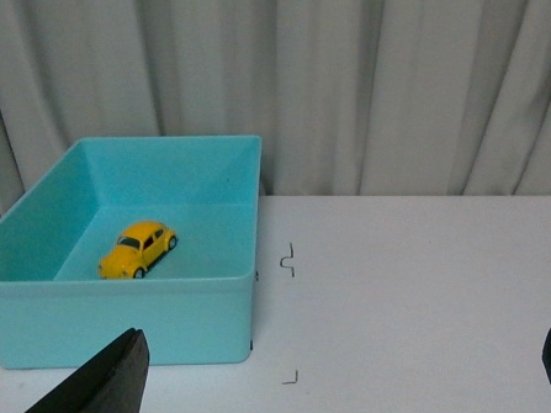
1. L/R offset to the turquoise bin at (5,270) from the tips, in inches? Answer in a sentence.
Centering the tool tip on the turquoise bin at (5,270) calls for a sideways translation of 10.5 in left.
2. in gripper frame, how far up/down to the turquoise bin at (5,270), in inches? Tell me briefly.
Move 7.1 in down.
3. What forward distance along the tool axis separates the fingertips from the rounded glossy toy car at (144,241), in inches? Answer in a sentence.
The along-axis distance from the fingertips to the rounded glossy toy car at (144,241) works out to 14.3 in.
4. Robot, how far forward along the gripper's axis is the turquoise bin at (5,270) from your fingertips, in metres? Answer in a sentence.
The approach-axis offset between the TCP and the turquoise bin at (5,270) is 0.283 m.
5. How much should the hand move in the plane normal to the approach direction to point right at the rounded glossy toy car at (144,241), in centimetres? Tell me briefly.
The gripper should go 16.5 cm left and 19.9 cm down.
